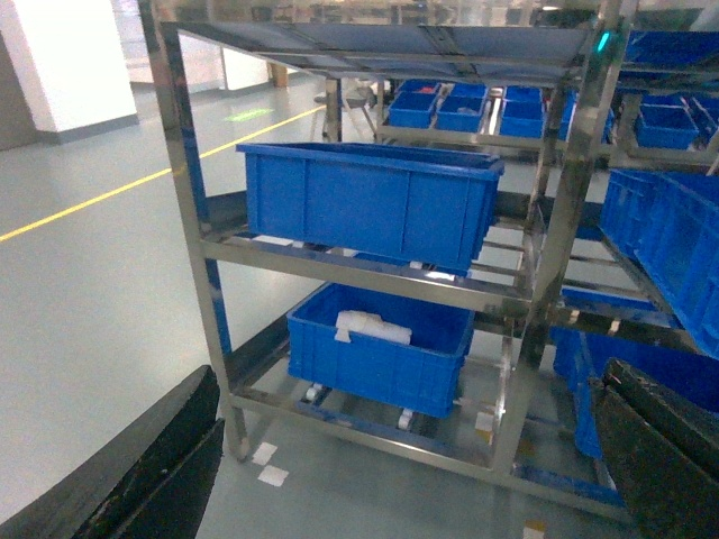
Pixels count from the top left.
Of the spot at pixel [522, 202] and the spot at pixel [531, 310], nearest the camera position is the spot at pixel [531, 310].
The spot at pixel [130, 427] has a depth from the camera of 8 cm.
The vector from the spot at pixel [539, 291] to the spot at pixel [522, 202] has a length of 74 cm.
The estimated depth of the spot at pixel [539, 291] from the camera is 69 cm.
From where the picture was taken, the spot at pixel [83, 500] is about 6 cm away.
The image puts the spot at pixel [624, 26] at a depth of 51 cm.
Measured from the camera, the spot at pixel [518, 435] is 86 cm away.
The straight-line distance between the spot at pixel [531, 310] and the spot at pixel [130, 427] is 70 cm.
